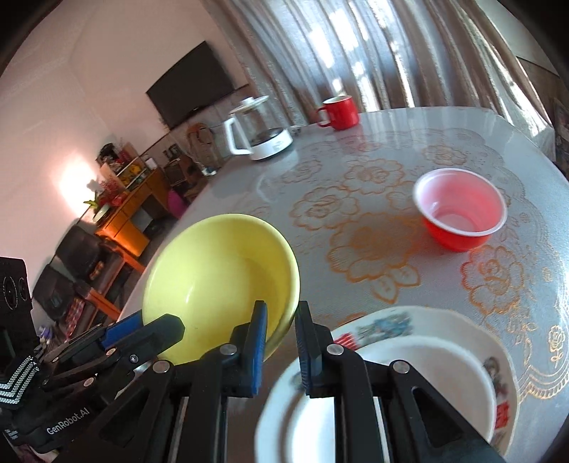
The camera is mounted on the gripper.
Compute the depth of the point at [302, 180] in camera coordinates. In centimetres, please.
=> 42.3 cm.
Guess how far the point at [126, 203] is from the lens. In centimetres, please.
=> Estimated at 217.8 cm.
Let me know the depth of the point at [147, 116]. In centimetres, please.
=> It's roughly 194.0 cm from the lens.
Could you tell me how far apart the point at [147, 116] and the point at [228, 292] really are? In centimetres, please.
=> About 288.4 cm.
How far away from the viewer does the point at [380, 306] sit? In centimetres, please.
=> It's about 19.8 cm away.
